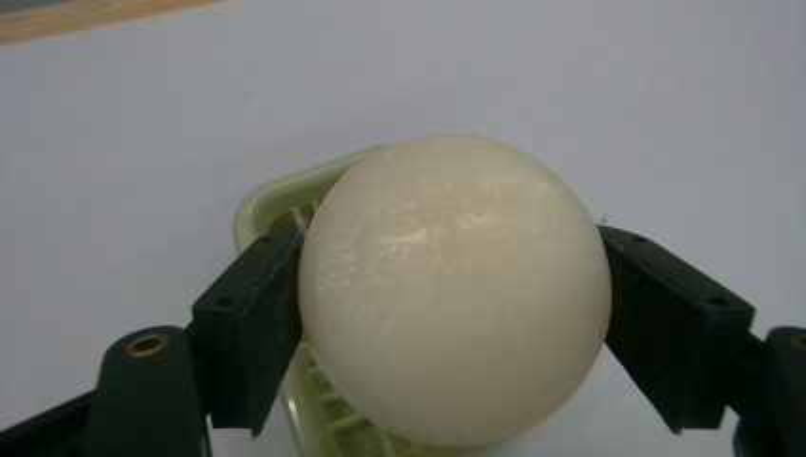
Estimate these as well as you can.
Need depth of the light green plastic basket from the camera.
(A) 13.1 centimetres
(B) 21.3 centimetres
(A)
